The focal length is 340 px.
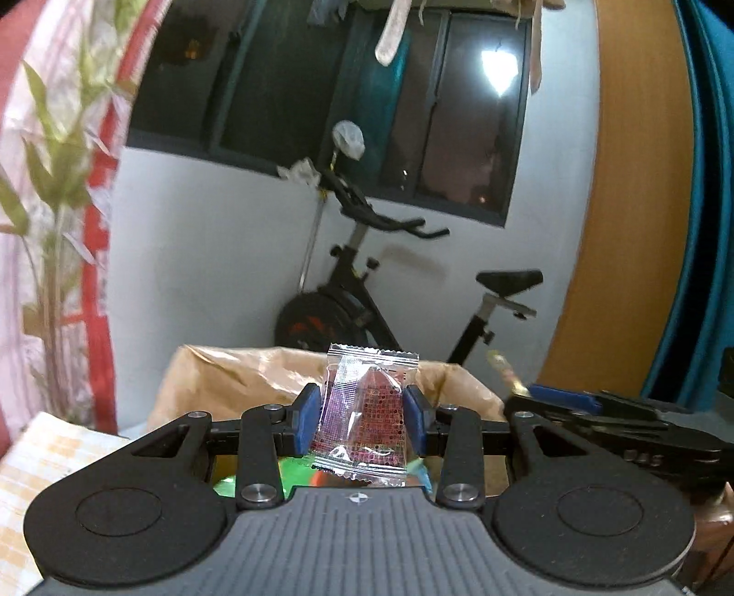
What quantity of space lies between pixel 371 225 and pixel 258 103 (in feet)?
2.632

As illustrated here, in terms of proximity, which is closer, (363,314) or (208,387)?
(208,387)

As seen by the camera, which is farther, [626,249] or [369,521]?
[626,249]

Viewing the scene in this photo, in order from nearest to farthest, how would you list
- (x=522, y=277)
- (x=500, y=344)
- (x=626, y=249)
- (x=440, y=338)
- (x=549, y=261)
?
1. (x=626, y=249)
2. (x=522, y=277)
3. (x=549, y=261)
4. (x=500, y=344)
5. (x=440, y=338)

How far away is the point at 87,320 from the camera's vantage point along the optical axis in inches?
21.14

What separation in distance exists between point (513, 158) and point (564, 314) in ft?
2.767

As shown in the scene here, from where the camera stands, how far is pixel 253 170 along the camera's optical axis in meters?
1.263

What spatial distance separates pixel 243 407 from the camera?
30.7 centimetres

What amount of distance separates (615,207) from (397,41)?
0.655 m

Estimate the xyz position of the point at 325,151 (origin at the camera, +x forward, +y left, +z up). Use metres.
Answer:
(1.667, 0.175, 0.849)

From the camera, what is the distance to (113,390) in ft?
2.145

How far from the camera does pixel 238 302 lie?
1.387 meters

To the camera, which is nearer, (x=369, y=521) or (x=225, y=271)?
(x=369, y=521)

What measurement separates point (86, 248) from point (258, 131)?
3.494 ft

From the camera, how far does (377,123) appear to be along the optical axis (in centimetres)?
166.3

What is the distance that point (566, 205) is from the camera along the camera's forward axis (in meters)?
1.130

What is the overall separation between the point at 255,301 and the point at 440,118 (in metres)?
1.239

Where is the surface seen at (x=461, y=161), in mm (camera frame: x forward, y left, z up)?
(1418, -473, 690)

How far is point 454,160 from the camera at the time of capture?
56.69 inches

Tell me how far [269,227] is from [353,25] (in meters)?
1.344

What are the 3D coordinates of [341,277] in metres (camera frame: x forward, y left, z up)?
(1.360, 0.068, 0.136)

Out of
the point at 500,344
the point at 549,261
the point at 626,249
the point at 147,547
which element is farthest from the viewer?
the point at 500,344

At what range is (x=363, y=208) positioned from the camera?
1187mm
